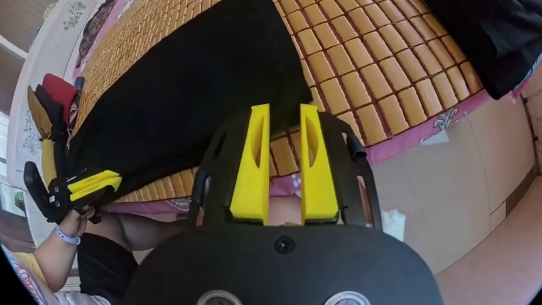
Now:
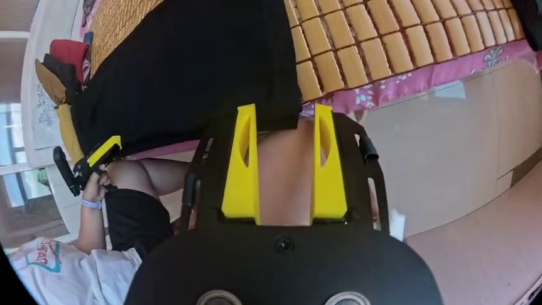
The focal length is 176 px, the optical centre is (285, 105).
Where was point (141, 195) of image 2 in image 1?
[115, 245]
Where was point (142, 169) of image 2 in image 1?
[118, 222]
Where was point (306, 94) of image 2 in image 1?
hidden
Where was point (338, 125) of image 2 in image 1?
on the gripper
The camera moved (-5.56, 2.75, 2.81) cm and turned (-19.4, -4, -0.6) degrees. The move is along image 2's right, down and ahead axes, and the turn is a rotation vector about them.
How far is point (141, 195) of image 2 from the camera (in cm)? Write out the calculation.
In image 1: (115, 245)
Lens distortion: too large to triangulate
Depth by eye ≈ 39.7 cm
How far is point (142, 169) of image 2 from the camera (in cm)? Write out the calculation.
In image 1: (118, 222)
Lens distortion: too large to triangulate
Depth by eye ≈ 48.5 cm
